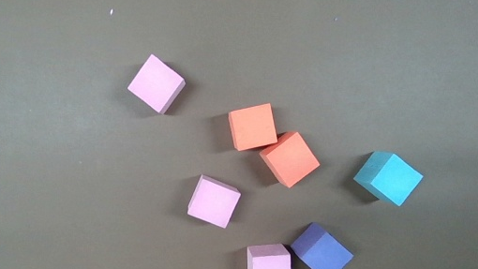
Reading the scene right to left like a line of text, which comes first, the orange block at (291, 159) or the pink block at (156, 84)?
The orange block.
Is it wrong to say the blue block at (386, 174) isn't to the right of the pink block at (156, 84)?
Yes.
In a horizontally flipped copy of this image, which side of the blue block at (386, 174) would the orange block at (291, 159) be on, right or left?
Right.
